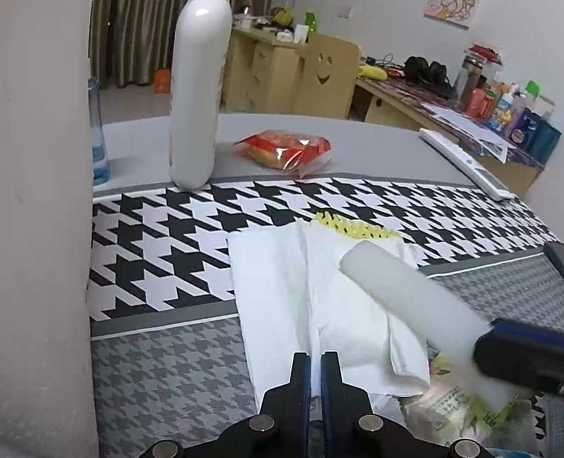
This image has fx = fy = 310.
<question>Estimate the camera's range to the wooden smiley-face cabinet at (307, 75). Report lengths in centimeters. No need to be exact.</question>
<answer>115 centimeters, roughly.</answer>
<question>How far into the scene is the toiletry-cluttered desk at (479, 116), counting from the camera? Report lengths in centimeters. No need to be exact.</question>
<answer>About 93 centimeters.</answer>
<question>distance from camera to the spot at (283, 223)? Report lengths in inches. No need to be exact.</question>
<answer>The depth is 9 inches.</answer>
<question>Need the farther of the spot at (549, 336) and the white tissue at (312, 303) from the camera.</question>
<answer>The farther one is the white tissue at (312, 303).</answer>
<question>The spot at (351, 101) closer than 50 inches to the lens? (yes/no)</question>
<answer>Yes</answer>
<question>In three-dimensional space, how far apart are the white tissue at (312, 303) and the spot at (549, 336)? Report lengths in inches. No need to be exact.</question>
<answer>Looks like 4 inches.</answer>
